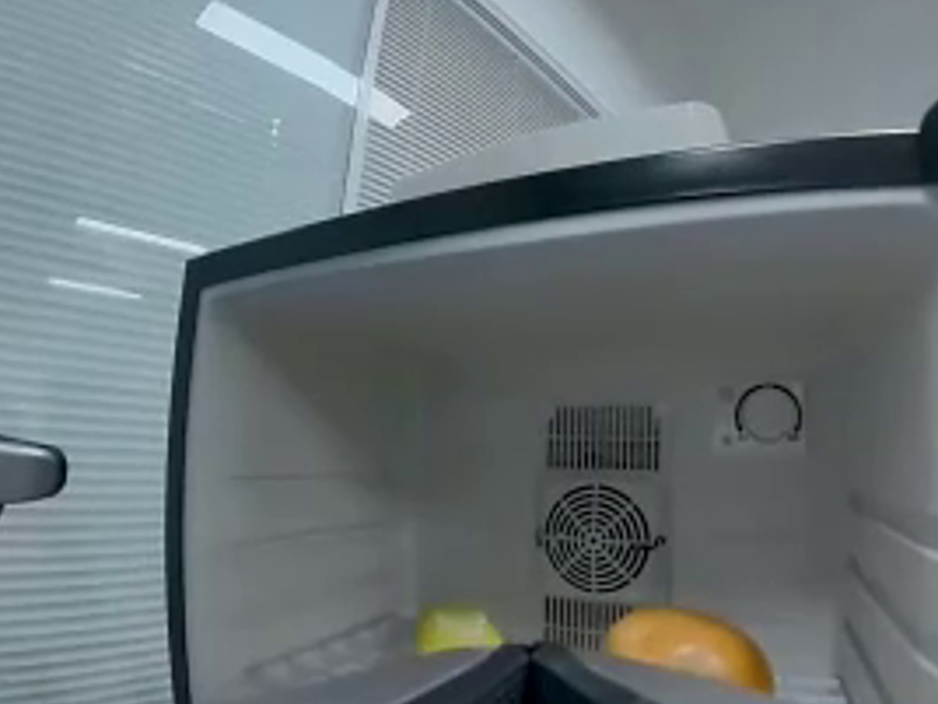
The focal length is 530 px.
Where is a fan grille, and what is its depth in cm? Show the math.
Pixel: (600, 544)
Opposite edges: (558, 499), (634, 575)
Span in pixels = sqrt((634 - 558)^2 + (575 - 499)^2) = 107 px
Physical span: about 8.0 cm
Depth = focal length * physical span / span in pixels = 530 * 8.0 / 107 = 39.6 cm
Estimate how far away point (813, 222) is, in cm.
16.7
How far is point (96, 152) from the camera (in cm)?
63.1
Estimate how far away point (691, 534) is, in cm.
36.5
